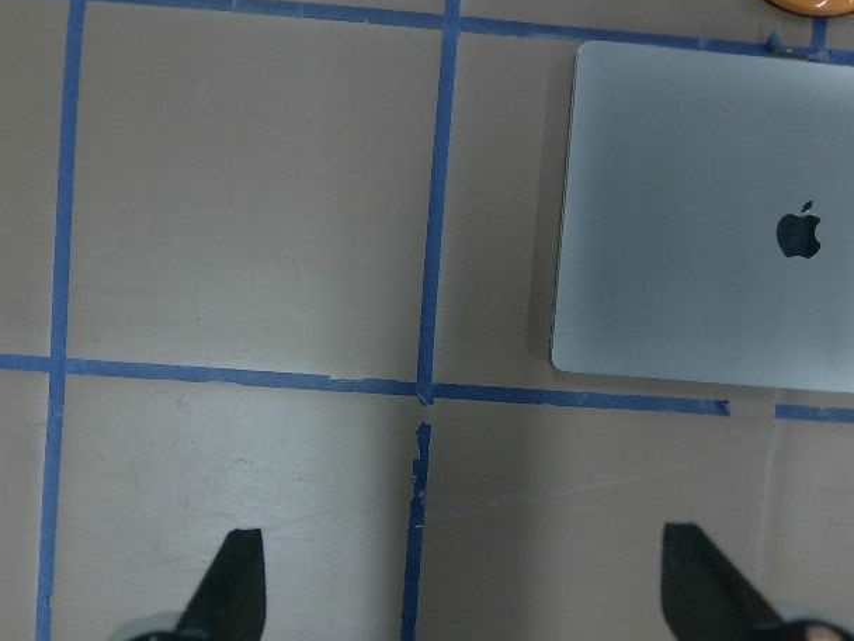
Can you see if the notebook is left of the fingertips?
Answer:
No
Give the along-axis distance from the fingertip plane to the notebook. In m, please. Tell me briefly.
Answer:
Looks like 0.276 metres.
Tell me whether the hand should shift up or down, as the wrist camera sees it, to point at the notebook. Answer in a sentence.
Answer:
I'd say up.
